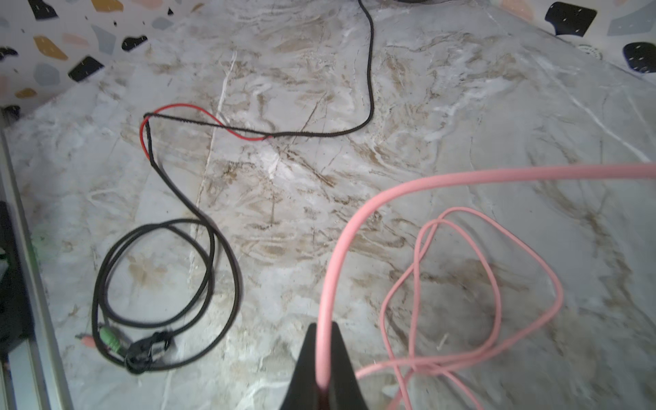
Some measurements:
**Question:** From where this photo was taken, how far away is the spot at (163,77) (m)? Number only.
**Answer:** 0.378

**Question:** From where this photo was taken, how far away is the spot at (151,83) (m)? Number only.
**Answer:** 0.375

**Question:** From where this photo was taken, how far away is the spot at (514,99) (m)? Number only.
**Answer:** 0.293

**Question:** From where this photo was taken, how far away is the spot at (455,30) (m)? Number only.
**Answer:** 0.347

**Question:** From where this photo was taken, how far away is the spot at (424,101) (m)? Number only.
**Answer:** 0.307

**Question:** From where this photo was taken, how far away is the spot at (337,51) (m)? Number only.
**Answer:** 0.356

